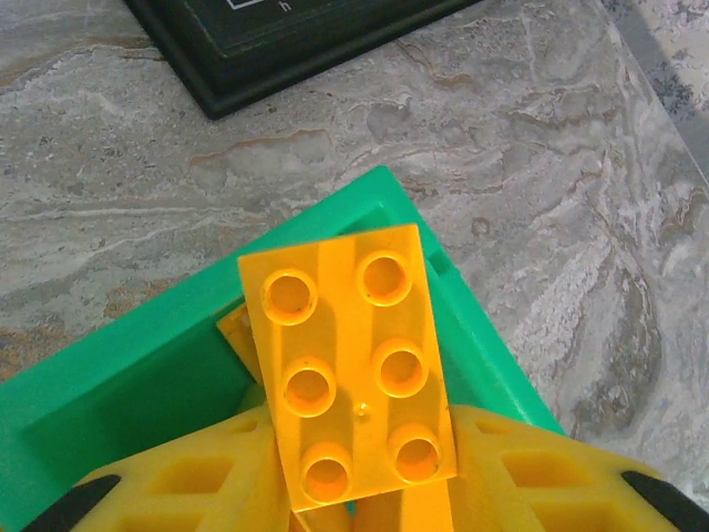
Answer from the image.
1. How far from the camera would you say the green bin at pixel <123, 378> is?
From the lens, the green bin at pixel <123, 378> is about 95 mm away.
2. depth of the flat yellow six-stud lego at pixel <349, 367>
Relative to the camera, the flat yellow six-stud lego at pixel <349, 367> sits at a depth of 76 mm.
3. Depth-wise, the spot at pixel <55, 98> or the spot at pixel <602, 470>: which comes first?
Of the spot at pixel <55, 98> and the spot at pixel <602, 470>, the one in front from the camera's view is the spot at pixel <602, 470>.
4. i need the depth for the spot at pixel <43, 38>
Measured from the camera, the spot at pixel <43, 38> is 173 mm away.
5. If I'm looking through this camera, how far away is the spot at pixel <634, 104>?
The image puts the spot at pixel <634, 104> at a depth of 334 mm.
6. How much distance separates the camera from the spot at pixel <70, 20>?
The image puts the spot at pixel <70, 20> at a depth of 179 mm.
